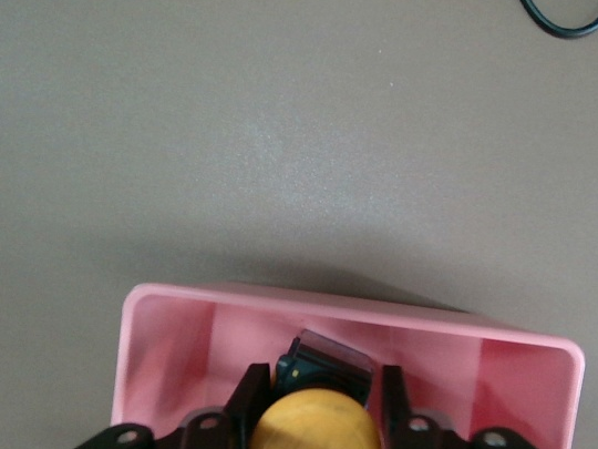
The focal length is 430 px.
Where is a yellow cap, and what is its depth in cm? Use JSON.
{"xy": [316, 446], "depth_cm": 11.9}
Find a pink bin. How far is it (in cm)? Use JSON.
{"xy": [191, 338], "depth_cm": 17.3}
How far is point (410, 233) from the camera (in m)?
0.201
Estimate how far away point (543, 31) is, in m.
0.201
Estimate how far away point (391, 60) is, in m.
0.199
